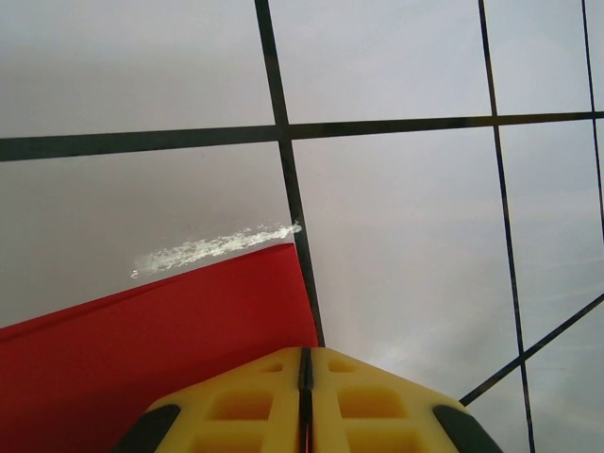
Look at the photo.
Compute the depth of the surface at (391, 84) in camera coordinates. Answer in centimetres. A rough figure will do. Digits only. 12
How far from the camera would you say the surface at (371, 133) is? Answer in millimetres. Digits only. 111
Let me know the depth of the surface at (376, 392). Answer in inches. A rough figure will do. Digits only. 3
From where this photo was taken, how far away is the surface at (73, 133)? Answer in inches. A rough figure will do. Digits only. 3
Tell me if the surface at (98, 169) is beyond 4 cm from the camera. Yes.
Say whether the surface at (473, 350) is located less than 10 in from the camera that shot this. Yes.
